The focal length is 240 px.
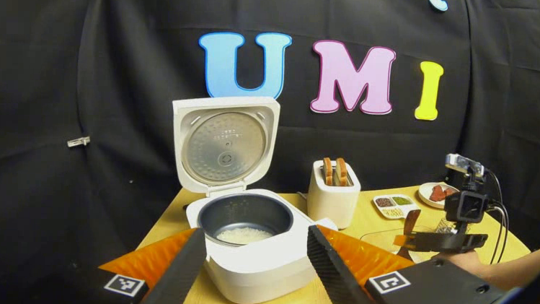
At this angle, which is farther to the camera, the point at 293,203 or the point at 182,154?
the point at 293,203

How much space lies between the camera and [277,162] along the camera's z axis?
2.857ft

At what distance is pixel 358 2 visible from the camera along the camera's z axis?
0.670 m

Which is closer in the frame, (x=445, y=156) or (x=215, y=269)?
(x=215, y=269)

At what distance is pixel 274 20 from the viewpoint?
2.224ft

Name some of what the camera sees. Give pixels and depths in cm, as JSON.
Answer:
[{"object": "open cooker", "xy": [249, 254], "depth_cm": 34.2}]

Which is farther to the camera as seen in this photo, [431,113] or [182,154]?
[431,113]

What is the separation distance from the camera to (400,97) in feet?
2.662

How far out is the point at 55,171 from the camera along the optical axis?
0.555 m

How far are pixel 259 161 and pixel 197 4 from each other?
0.645 m

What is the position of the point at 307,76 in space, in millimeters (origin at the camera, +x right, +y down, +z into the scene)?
(136, -295, 762)

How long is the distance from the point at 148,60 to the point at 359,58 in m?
0.772

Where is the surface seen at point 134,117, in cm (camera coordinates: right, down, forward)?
(-49.8, -13.4, 73.5)

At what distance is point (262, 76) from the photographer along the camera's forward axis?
74.4cm

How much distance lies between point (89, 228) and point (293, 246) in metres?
0.886

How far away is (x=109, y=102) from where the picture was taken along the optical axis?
692mm

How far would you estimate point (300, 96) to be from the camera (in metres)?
0.786

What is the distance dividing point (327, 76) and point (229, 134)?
48.4 centimetres
